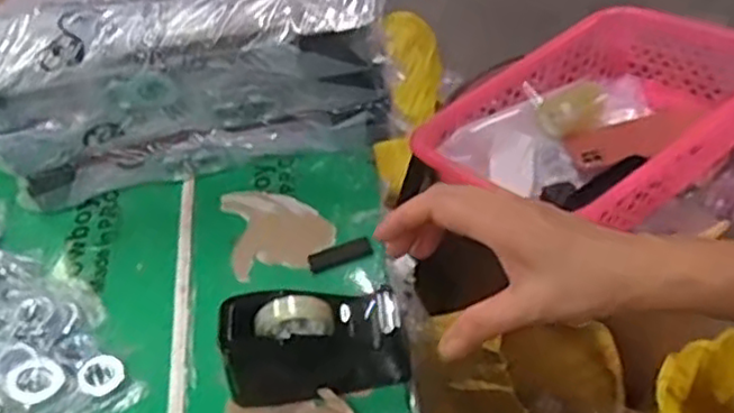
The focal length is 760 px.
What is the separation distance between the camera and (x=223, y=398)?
49.1 cm

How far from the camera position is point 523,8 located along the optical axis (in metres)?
2.036

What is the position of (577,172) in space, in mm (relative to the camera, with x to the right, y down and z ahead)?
(232, -38, 829)

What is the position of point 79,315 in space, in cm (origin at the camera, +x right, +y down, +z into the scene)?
(-20.5, 7.8, 54.8)

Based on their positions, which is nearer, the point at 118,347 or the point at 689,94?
the point at 118,347

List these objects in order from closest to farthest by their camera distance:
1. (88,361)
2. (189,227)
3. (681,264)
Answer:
(681,264) → (88,361) → (189,227)

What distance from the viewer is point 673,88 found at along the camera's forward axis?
887 millimetres

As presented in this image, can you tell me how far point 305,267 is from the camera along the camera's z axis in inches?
22.15

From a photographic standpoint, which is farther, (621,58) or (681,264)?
(621,58)

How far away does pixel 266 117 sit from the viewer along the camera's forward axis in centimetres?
60.4

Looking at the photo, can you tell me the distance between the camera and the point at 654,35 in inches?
34.59

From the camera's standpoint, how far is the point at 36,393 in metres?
0.489

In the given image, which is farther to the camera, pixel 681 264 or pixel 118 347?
pixel 118 347

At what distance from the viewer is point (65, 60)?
52.8 centimetres

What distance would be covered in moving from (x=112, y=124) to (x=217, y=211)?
10.3 cm

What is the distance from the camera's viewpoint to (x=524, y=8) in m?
2.034

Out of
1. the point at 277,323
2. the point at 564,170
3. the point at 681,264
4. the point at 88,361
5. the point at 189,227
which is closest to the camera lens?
the point at 681,264

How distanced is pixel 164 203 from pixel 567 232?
341 mm

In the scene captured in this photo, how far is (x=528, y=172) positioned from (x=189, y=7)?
460 millimetres

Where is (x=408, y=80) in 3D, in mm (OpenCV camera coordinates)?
(64, -195, 1160)

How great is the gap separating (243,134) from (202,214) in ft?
0.237

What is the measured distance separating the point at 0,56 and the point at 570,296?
415mm

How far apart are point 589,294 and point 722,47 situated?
0.533m
